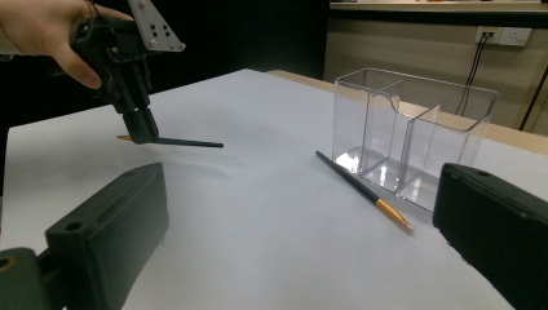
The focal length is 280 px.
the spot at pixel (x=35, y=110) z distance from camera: 0.68m.
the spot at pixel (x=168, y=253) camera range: 0.23m.
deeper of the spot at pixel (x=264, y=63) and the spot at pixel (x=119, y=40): The spot at pixel (x=264, y=63).
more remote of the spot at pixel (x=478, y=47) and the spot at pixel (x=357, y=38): The spot at pixel (x=357, y=38).
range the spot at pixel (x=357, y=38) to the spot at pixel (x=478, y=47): 0.61m.
